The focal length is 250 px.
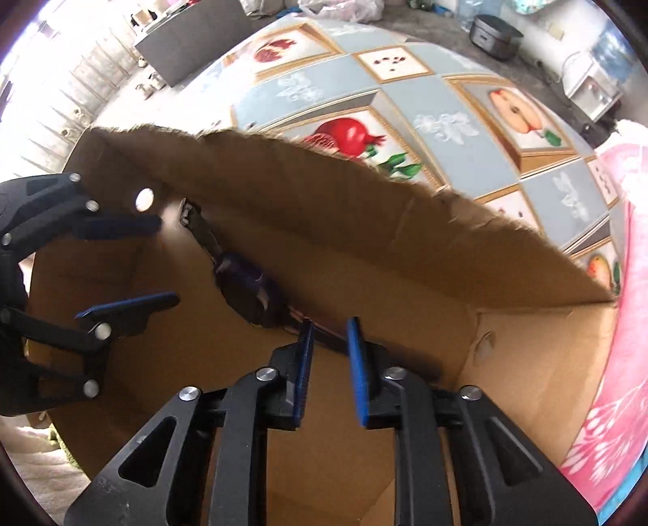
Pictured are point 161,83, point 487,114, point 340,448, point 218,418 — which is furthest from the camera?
point 161,83

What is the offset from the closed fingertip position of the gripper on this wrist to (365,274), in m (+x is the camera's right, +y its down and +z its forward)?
(0.022, -0.031, 0.039)

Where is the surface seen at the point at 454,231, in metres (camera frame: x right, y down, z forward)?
(0.049, -0.014, 0.089)

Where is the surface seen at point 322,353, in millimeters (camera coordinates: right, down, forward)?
(-6, 60, 166)

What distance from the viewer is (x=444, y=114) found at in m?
0.184

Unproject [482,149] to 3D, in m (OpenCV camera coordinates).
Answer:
(0.136, -0.104, 0.174)

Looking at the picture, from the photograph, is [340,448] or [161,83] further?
[161,83]

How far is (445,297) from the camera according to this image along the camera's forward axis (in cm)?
15.7

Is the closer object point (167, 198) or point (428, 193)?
point (428, 193)

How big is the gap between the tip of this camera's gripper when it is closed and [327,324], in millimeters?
37

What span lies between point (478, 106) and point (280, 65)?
227mm

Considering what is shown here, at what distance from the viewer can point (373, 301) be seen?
6.48 inches

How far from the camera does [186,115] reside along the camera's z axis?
0.229 metres

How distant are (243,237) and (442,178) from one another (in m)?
0.163

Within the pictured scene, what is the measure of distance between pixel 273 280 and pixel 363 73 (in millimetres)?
229

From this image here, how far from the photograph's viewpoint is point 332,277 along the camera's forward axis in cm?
17.1

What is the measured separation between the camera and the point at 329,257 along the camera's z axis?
0.173m

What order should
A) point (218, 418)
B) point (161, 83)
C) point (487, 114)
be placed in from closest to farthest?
point (218, 418) → point (487, 114) → point (161, 83)

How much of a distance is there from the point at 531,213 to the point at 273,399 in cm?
22.8

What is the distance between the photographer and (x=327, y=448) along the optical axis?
0.503ft

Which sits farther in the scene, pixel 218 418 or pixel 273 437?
pixel 273 437

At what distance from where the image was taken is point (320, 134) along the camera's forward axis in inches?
7.72

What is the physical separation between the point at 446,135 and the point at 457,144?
1.2 centimetres

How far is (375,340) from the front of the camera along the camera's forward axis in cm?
16.1

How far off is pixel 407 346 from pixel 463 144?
17.5 cm

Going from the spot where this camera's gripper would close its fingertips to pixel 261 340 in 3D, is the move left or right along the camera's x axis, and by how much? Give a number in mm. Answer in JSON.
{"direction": "left", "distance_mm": 52}

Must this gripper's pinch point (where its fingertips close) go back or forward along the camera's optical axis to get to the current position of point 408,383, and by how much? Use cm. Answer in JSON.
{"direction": "back", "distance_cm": 5.6}
